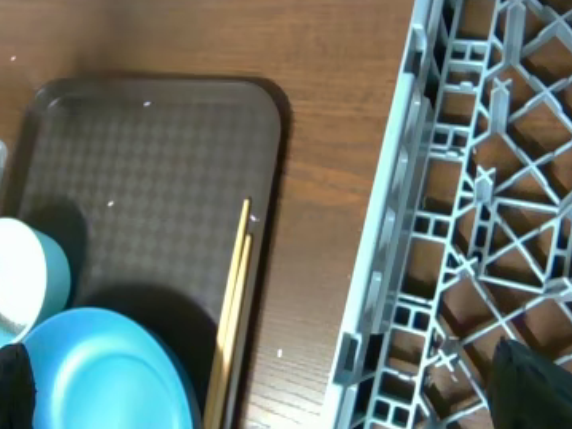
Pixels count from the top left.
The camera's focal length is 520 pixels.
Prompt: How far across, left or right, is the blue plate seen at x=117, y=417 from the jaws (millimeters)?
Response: 132 mm left

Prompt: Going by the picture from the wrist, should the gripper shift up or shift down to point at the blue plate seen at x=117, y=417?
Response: Down

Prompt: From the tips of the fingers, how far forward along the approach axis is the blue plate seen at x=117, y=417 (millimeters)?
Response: Around 257 mm

